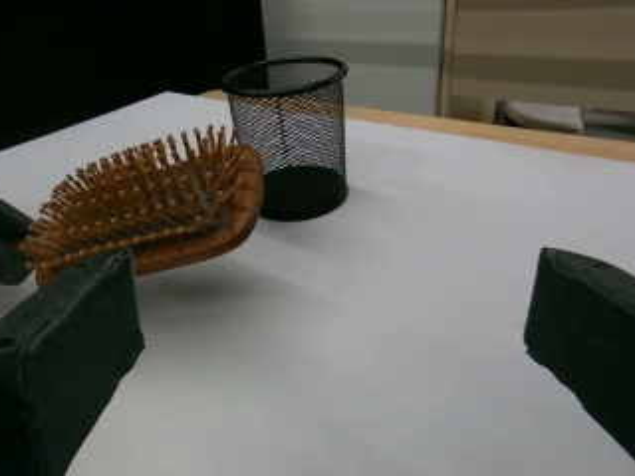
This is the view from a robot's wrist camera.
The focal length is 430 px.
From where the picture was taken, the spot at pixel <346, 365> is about 20.7 centimeters away.
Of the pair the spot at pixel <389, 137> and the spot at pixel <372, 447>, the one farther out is the spot at pixel <389, 137>.
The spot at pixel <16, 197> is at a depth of 39.2 centimeters.
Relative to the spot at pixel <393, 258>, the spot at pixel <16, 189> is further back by 13.3 centimeters.
